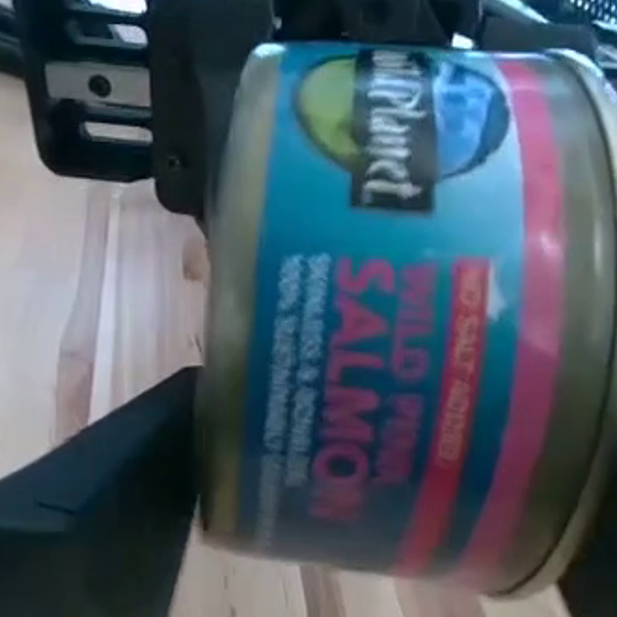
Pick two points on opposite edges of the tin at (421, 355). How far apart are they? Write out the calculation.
Actual span ≈ 7.3 cm
Endpoints: (409, 576), (438, 51)
Apparent span = √((438 − 409)² + (576 − 51)²) = 526 px
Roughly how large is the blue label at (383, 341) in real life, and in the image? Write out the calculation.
Actual span ≈ 7.3 cm
Endpoints: (365, 568), (407, 49)
Apparent span = √((407 − 365)² + (568 − 49)²) = 521 px
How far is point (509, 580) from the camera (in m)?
0.08
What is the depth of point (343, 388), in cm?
7.2
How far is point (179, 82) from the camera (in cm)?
14.5
